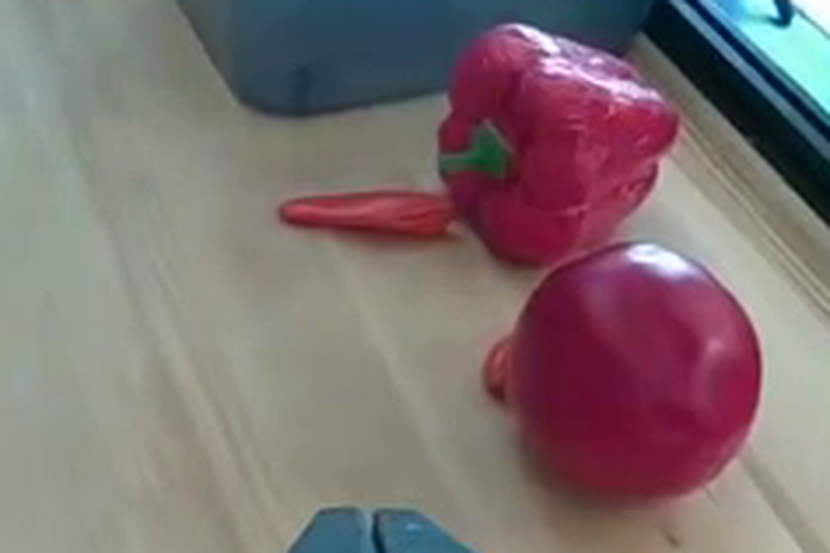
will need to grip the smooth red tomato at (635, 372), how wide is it 64mm
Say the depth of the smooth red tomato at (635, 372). 289mm
